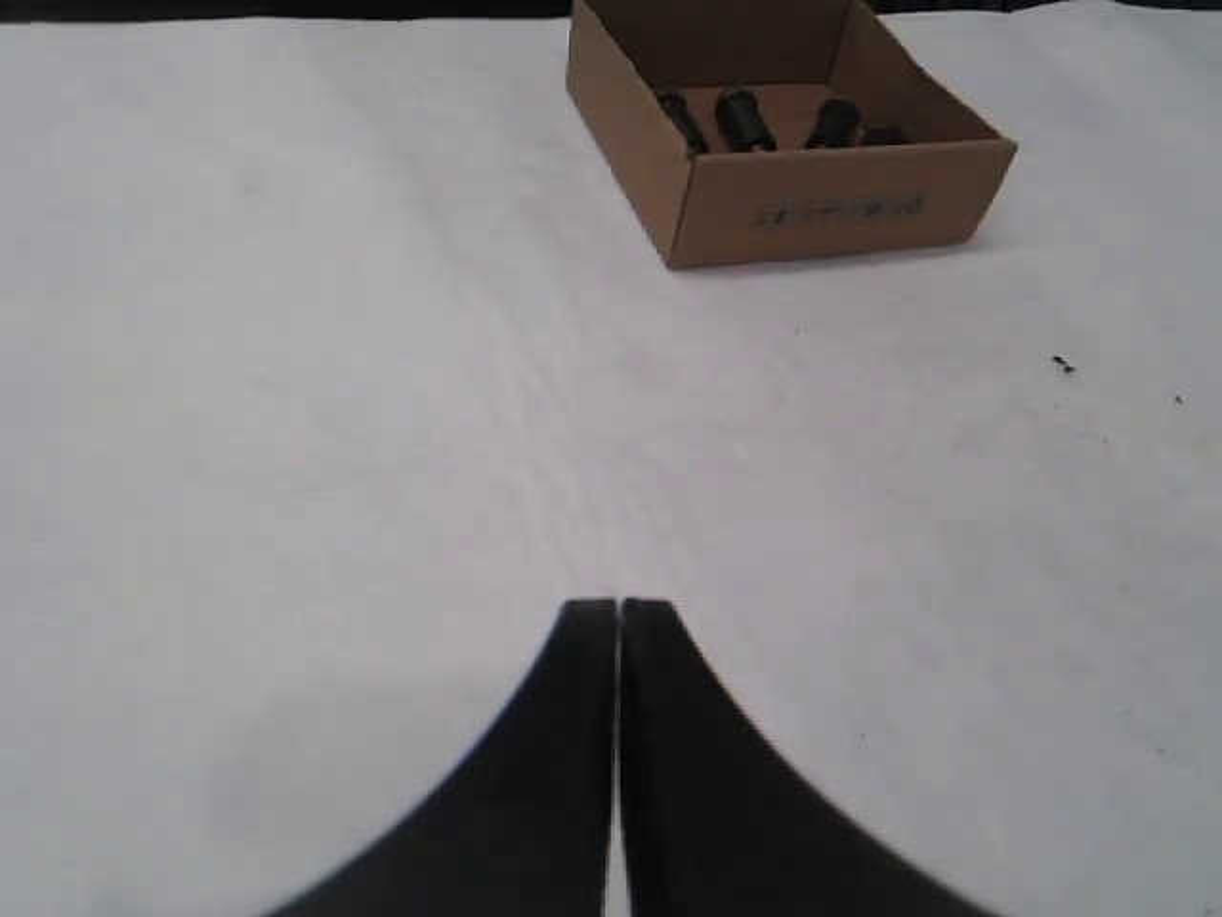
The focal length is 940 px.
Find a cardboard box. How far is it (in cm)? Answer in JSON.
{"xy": [715, 209], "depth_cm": 38.3}
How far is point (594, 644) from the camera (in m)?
0.101
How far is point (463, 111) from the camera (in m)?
0.472
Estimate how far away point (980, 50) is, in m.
0.621
